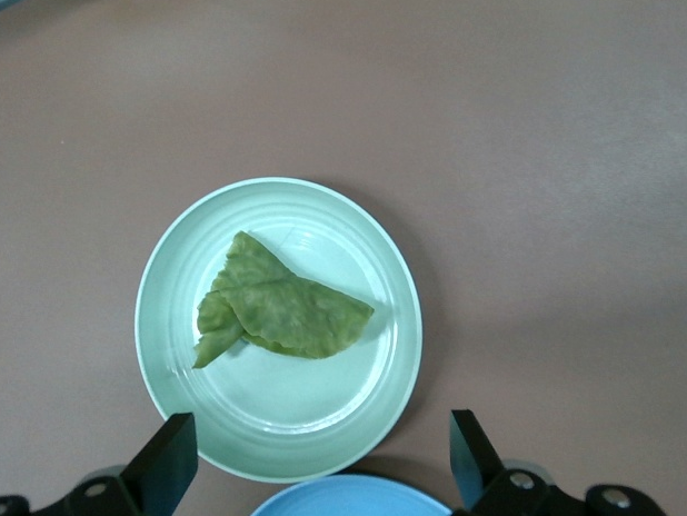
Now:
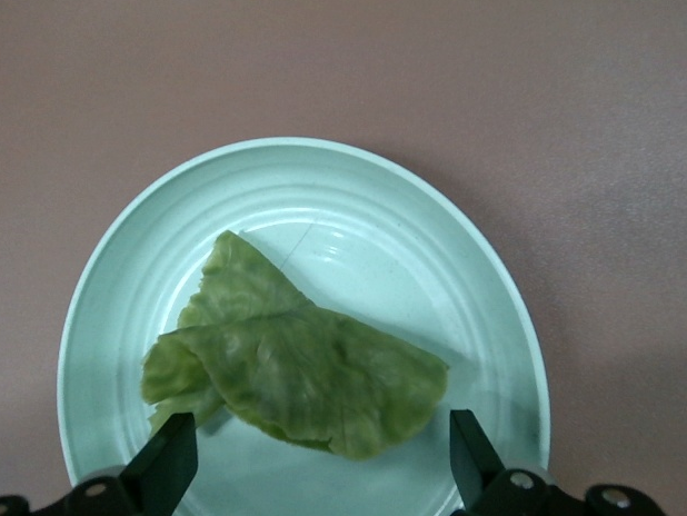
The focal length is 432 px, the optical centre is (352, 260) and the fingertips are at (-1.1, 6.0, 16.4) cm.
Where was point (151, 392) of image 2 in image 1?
[202, 325]
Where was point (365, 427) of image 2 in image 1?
[325, 341]
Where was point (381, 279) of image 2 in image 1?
[336, 260]
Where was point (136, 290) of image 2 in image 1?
[180, 269]
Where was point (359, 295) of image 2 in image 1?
[323, 269]
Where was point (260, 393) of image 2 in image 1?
[266, 324]
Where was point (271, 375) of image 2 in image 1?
[272, 314]
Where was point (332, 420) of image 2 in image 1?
[307, 337]
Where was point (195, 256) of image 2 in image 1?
[218, 247]
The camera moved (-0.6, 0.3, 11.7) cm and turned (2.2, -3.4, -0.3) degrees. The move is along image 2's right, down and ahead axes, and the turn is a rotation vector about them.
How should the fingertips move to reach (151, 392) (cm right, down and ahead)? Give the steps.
Same point in image 1: (202, 325)
Lens distortion: small
Corrected for the turn = (202, 325) rotated by (-2.2, 3.4, 0.3) degrees = (229, 340)
Shift in x = 229 − 151 = 78 px
Pixels from centre = 229 − 352 = -123 px
Depth = (focal length × move right − pixels from centre × move ahead) / shift = (432 × (-0.6) − (-123) × 11.7) / 78 = (-259.2 − (-1439.1)) / 78 = 1179.9 / 78 = 15.1 cm
Right of the camera = (x − centre x) × depth / focal length = (151 − 352) × 15.1 / 432 = -7.0 cm
Down from the camera = (y − centre y) × depth / focal length = (392 − 260) × 15.1 / 432 = 4.6 cm
Offset = (right, down, depth) − fingertips = (-7.0, 4.6, 15.1) − (-1.1, 6.0, 16.4) = (-5.9, -1.4, -1.3) cm
Between the fingers? no
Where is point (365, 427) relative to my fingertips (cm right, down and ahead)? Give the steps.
Same point in image 1: (325, 341)
Lens distortion: small
Corrected for the turn = (325, 341) rotated by (-2.2, 3.4, 0.3) degrees = (350, 358)
Shift in y = 358 − 427 = -69 px
Pixels from centre = 358 − 260 = 98 px
Depth = (focal length × move down − pixels from centre × move ahead) / shift = (432 × 0.3 − 98 × 11.7) / (-69) = (129.6 − 1146.6) / (-69) = -1017 / (-69) = 14.7 cm
Right of the camera = (x − centre x) × depth / focal length = (365 − 352) × 14.7 / 432 = 0.4 cm
Down from the camera = (y − centre y) × depth / focal length = (427 − 260) × 14.7 / 432 = 5.7 cm
Offset = (right, down, depth) − fingertips = (0.4, 5.7, 14.7) − (-1.1, 6.0, 16.4) = (1.5, -0.3, -1.7) cm
Between the fingers? yes
